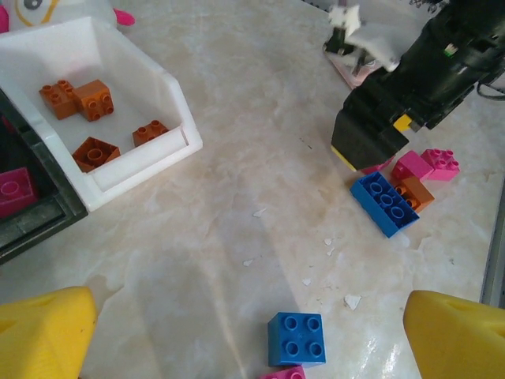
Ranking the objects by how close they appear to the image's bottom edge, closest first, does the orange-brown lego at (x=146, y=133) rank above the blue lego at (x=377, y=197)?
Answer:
no
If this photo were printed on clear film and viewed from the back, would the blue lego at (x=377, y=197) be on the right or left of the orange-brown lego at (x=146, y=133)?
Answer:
left
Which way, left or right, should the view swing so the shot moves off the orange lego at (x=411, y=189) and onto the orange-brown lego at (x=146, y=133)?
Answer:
left
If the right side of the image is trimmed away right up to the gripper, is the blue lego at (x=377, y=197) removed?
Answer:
yes
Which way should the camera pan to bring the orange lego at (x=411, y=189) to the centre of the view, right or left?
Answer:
right
